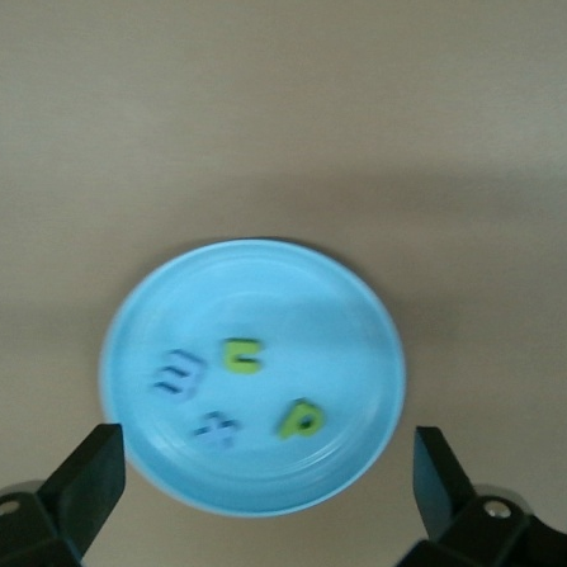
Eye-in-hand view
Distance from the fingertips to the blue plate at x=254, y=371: 18 cm.
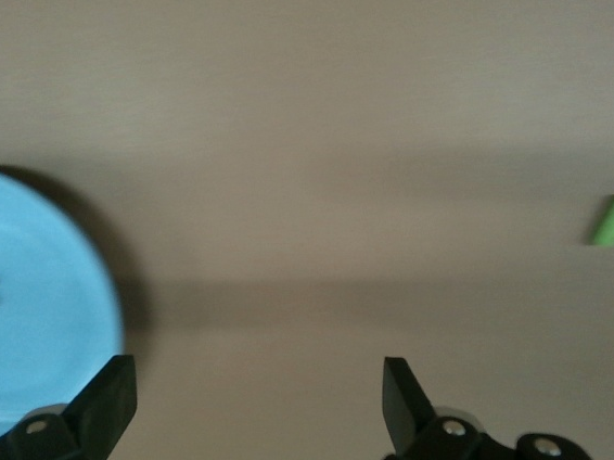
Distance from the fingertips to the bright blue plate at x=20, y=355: 21 cm.
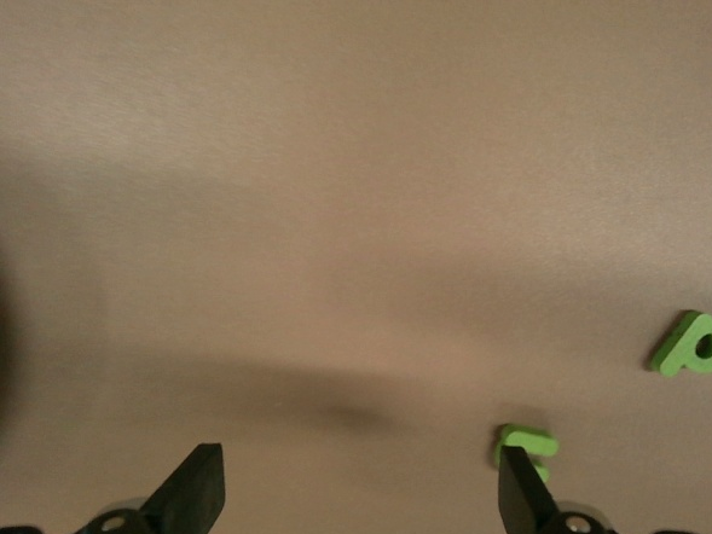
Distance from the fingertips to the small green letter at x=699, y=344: 16 cm.
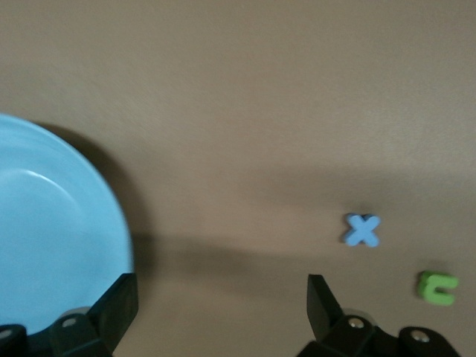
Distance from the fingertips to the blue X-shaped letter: 12 cm.
